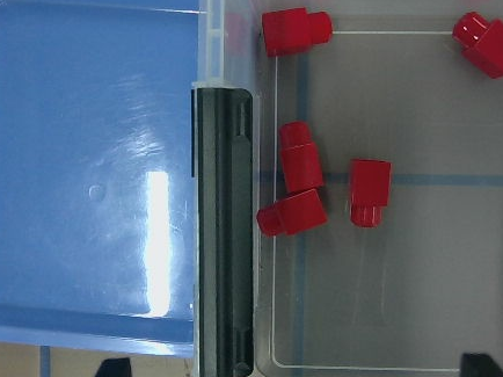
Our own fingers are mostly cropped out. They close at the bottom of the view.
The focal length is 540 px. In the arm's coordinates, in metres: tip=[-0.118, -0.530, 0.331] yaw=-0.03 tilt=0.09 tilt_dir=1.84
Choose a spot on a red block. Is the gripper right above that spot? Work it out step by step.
Red block: pixel (370, 178)
Going straight down, the gripper lands at: (278, 233)
Gap right in the picture ~ 0.077 m
Gap up in the picture ~ 0.046 m
Picture right, in the arm's axes = (cos(yaw), sin(yaw)) = (cos(-0.03), sin(-0.03)) = (1.000, -0.030)
Picture up, in the arm's axes = (-sin(yaw), cos(yaw)) = (0.030, 1.000)
Move = gap right * picture right + gap up * picture up = 0.077 * (1.000, -0.030) + 0.046 * (0.030, 1.000) = (0.078, 0.044) m
New position = tip + move = (-0.118, -0.530) + (0.078, 0.044) = (-0.040, -0.486) m
Distance to move = sqrt(0.078**2 + 0.044**2) = 0.090 m
Lined up (within 0.02 m)? 0.090 >= 0.02, so no
